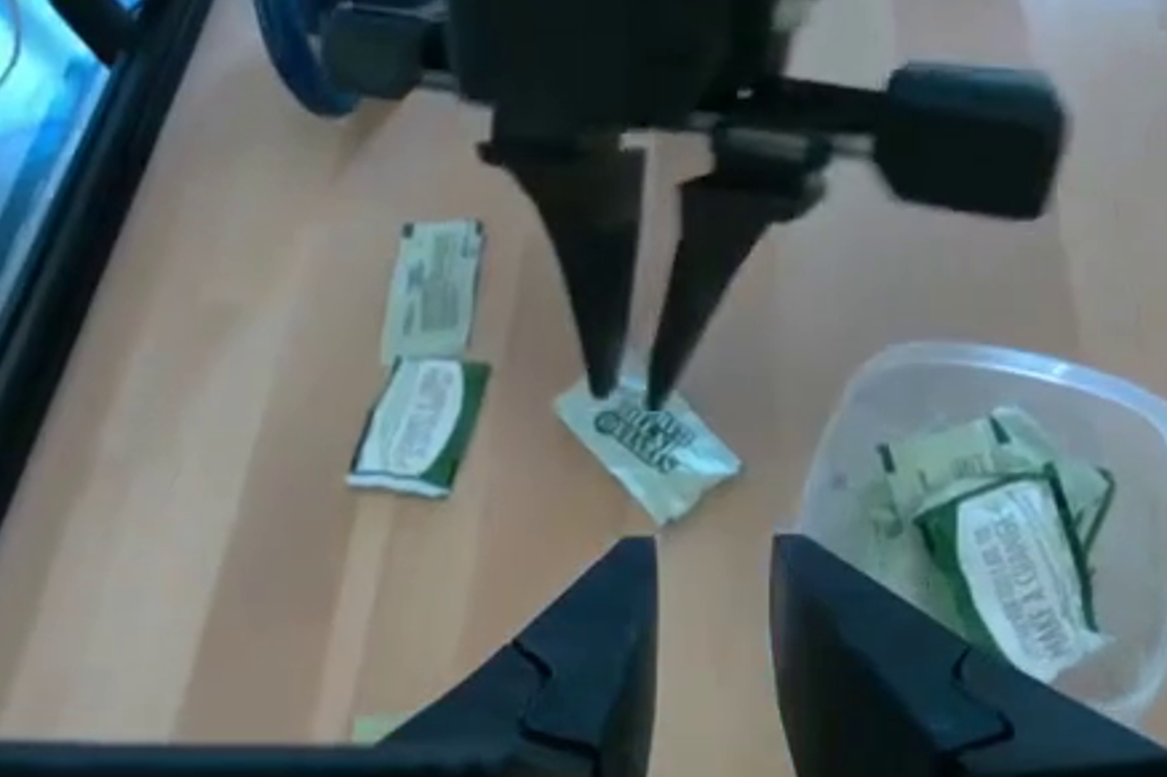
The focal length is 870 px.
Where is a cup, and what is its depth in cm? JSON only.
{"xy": [1138, 436], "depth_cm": 20.3}
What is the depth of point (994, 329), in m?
0.274
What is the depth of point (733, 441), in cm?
27.6
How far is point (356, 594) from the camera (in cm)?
27.9
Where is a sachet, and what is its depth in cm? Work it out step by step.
Pixel: (650, 444)
Endpoints: (607, 472), (686, 399)
Size in pixels = √((686 − 607)² + (472 − 399)²) = 108 px
True size ≈ 3.5 cm
Depth = focal length × true size ÷ size in pixels = 870 × 3.5 ÷ 108 = 28.2 cm
